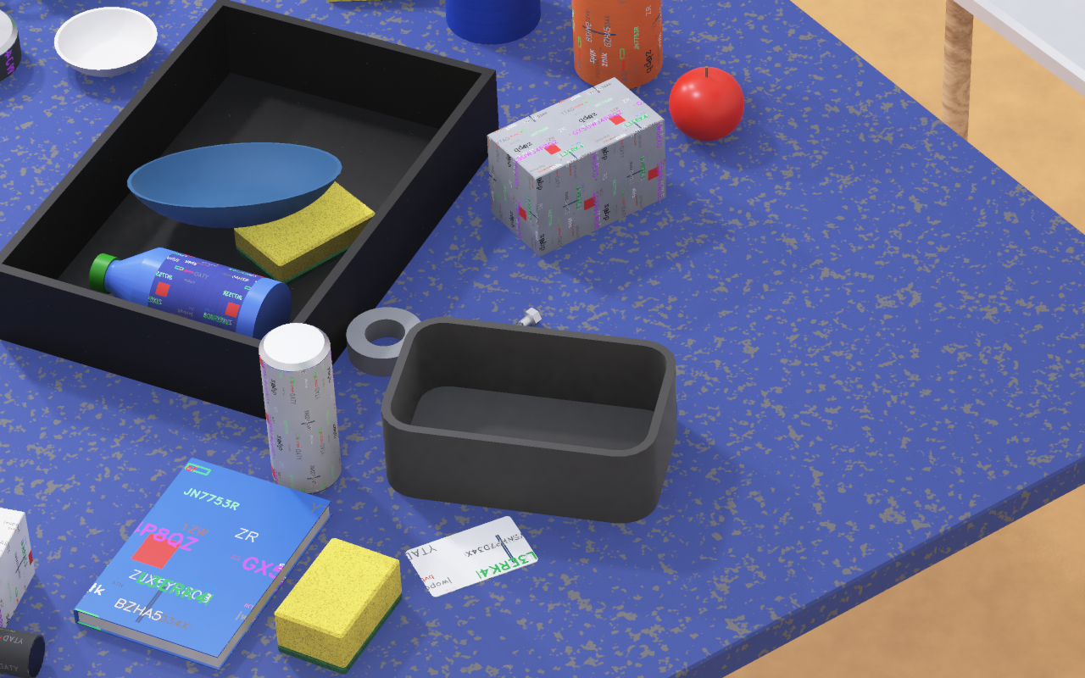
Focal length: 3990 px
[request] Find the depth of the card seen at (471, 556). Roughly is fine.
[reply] I'd estimate 10 ft.
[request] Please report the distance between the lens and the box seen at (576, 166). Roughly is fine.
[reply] It's roughly 10 ft from the lens.
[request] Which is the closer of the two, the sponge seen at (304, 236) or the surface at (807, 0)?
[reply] That's the sponge seen at (304, 236).
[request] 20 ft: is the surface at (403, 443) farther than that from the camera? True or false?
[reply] false
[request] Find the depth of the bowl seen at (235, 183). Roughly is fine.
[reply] I'd say 11 ft.
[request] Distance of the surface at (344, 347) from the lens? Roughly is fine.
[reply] Close to 10 ft.
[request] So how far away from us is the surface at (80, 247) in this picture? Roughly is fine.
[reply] That's 11 ft.
